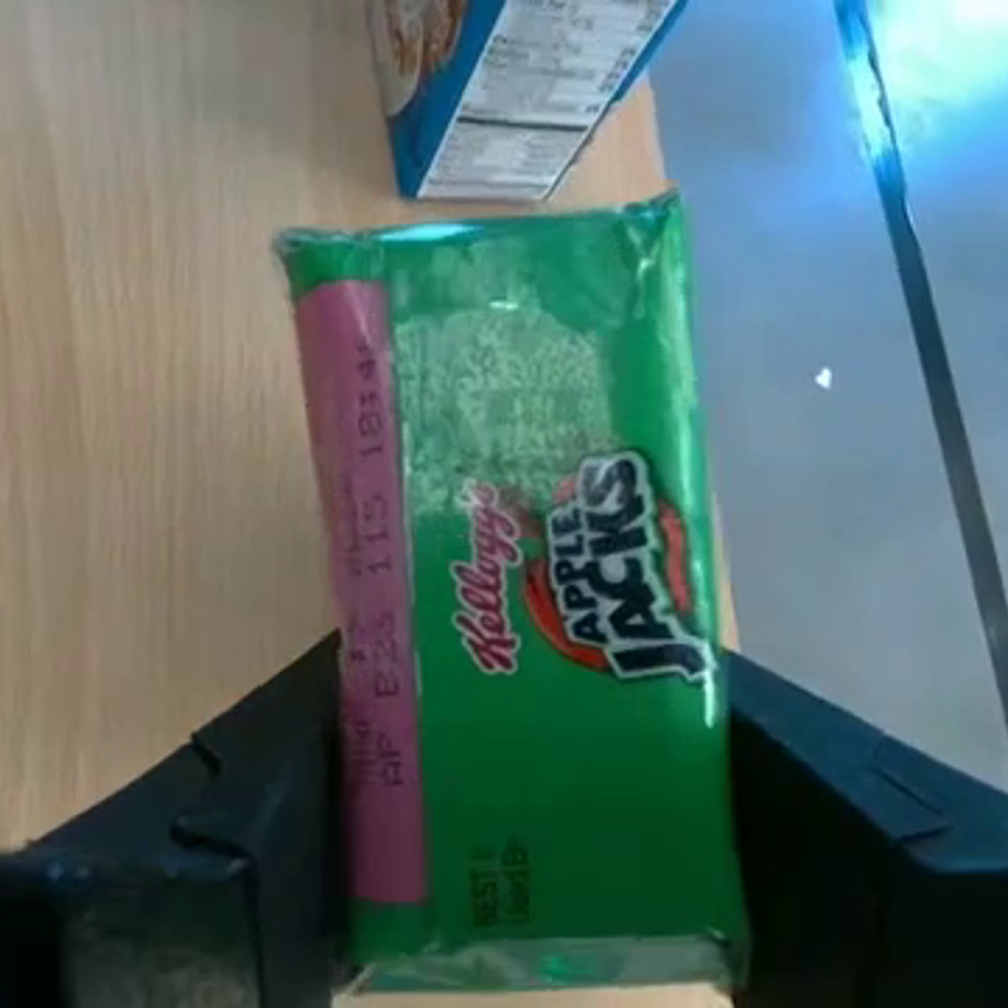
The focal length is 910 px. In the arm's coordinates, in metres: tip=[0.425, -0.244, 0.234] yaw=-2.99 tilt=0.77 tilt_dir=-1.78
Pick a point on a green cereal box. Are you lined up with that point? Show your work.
Green cereal box: pixel (525, 572)
Going straight down, the gripper lands at: (521, 658)
Error right in the picture ≈ -0.014 m
Error up in the picture ≈ 0.001 m
Picture right, in the arm's axes = (cos(yaw), sin(yaw)) = (cos(-2.99), sin(-2.99)) = (-0.989, -0.151)
Picture up, in the arm's axes = (-sin(yaw), cos(yaw)) = (0.151, -0.989)
Move = error right × picture right + error up × picture up = -0.014 × (-0.989, -0.151) + 0.001 × (0.151, -0.989) = (0.014, 0.001) m
New position = tip + move = (0.425, -0.244) + (0.014, 0.001) = (0.439, -0.243) m
Length of the move = √(0.014² + 0.001²) = 0.014 m
Lined up (within 0.02 m)? 0.014 < 0.02, so yes
